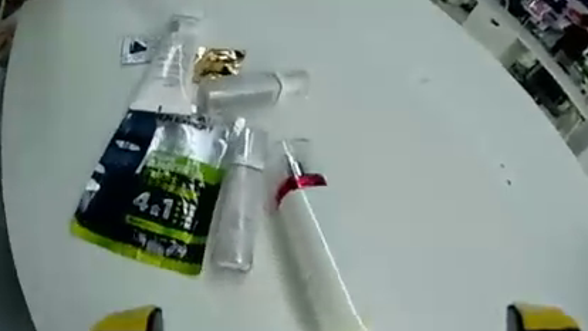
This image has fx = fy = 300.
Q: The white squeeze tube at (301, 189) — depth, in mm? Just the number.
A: 226
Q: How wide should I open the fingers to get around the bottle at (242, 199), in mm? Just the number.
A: 32
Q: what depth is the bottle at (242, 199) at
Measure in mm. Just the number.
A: 210
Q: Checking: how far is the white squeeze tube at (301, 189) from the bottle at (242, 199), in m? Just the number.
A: 0.046
